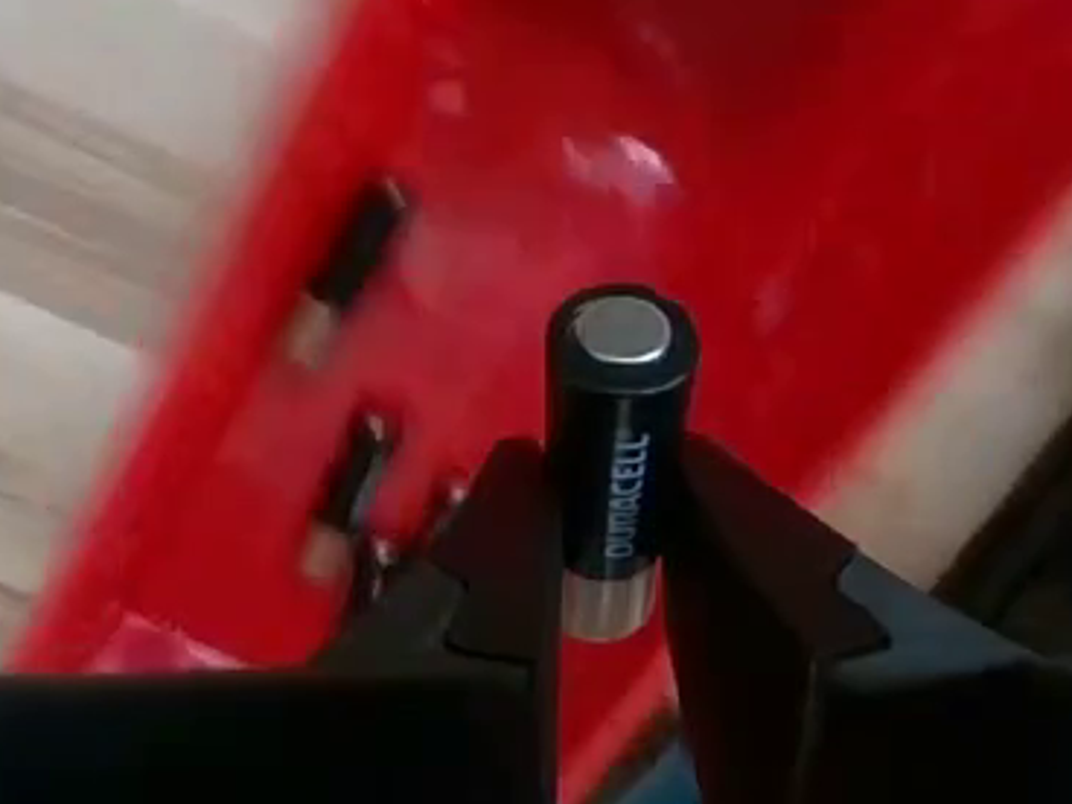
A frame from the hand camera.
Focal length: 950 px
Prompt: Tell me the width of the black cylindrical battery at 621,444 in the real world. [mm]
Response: 12

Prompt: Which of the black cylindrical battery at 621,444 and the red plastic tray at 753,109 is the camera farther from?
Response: red plastic tray

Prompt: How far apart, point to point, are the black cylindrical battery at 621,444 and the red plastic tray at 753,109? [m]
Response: 0.155

